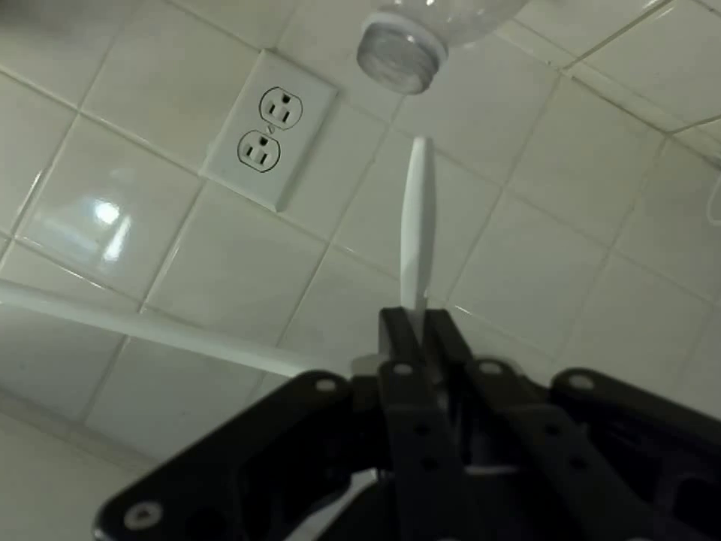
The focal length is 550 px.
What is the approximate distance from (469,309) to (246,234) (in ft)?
0.648

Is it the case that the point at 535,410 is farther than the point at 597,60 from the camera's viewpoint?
No

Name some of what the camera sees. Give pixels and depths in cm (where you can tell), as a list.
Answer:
- wall outlet (269, 128): 43.7 cm
- thin white stick (416, 218)

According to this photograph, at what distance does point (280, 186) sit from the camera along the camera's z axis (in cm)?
44.1

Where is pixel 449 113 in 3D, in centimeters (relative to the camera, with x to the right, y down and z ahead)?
(7.4, -13.1, 46.7)

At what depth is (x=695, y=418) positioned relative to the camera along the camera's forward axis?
11.2 cm

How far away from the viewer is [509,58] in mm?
476

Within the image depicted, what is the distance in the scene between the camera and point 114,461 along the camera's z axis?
418 mm

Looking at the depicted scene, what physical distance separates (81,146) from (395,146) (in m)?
0.249

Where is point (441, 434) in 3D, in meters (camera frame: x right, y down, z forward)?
(0.014, 0.028, 0.097)

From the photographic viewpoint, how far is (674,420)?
0.362ft

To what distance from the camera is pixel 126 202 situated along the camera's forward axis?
0.422 metres

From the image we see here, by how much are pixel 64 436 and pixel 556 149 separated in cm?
46.5

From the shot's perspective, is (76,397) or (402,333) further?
(76,397)

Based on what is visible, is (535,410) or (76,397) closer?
(535,410)

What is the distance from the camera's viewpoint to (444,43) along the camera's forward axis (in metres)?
0.168

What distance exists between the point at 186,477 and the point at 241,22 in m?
0.419

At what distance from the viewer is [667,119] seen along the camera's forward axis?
1.593 feet
